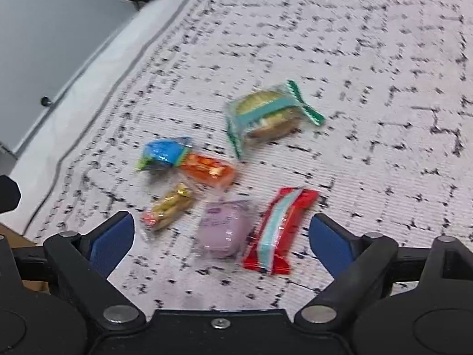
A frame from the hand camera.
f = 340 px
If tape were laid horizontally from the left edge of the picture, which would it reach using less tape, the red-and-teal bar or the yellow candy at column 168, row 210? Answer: the yellow candy
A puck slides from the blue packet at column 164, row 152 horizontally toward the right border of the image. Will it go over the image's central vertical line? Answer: yes
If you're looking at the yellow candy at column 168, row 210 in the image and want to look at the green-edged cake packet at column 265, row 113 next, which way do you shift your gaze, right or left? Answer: right
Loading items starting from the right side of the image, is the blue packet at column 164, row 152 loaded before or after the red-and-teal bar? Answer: after
